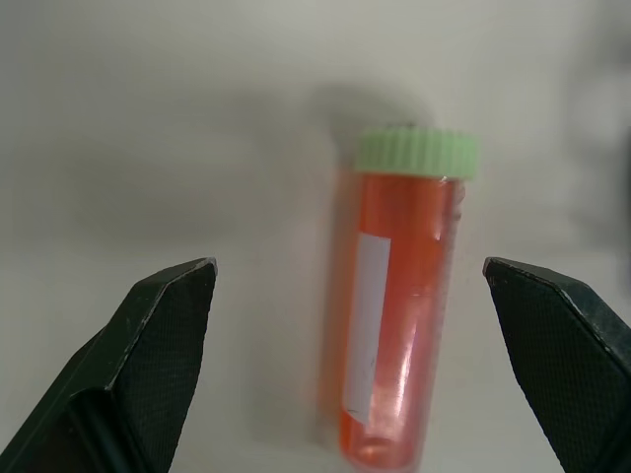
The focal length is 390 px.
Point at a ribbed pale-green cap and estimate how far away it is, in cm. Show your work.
Location: (417, 153)
Edges: (360, 147), (477, 155)
Size in the image = sqrt((477 - 360)^2 + (155 - 147)^2) = 117 px
Actual size: about 3.5 cm
Depth = focal length * actual size / size in the image = 390 * 3.5 / 117 = 11.7 cm
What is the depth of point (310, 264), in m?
0.132
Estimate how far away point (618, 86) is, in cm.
12.9
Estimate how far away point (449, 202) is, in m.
0.117
